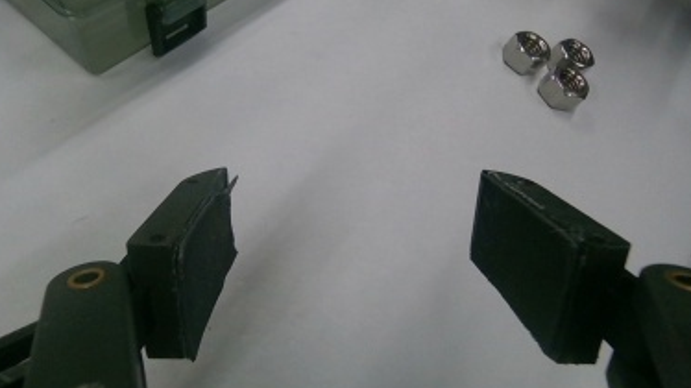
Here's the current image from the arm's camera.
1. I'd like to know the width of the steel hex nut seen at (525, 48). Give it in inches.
0.9 in
